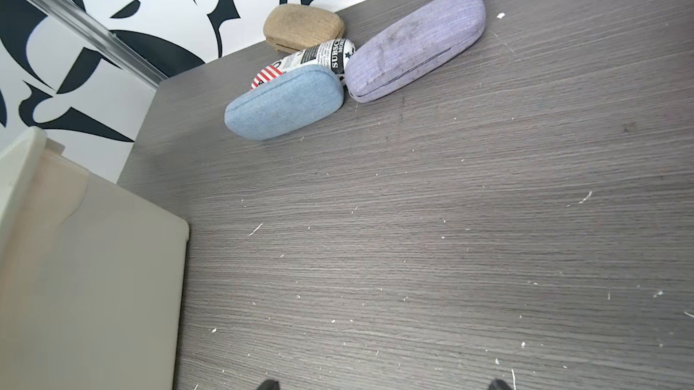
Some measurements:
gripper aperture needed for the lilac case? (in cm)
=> 6.1 cm.
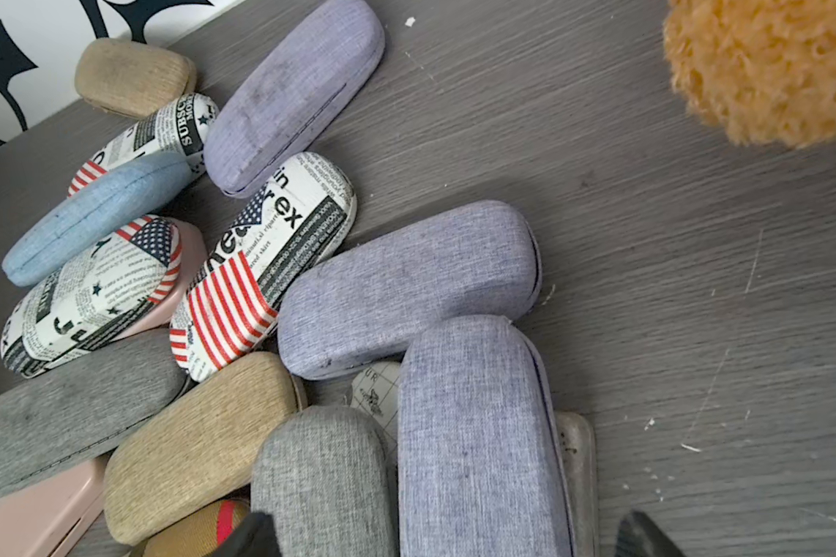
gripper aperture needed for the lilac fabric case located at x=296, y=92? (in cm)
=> 5.9 cm.
